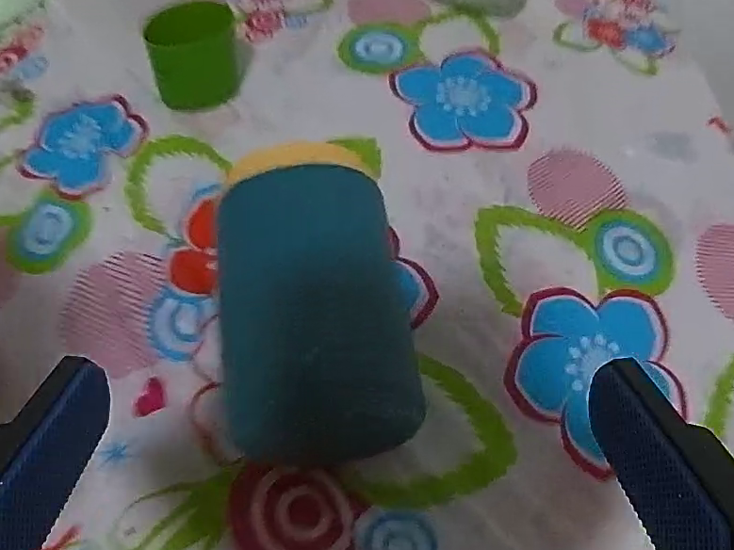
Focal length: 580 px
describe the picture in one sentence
A teal cylinder with a yellow top sits between two dark gripper fingers on a colorful floral cloth, with a green cup behind it.

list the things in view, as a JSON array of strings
["teal cylindrical container with yellow top", "green cup", "floral tablecloth", "gripper fingers"]

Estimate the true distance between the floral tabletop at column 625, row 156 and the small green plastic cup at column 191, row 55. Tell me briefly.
About 23.9 centimetres.

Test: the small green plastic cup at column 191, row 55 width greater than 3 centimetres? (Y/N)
Y

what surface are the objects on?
a white floral-print tablecloth

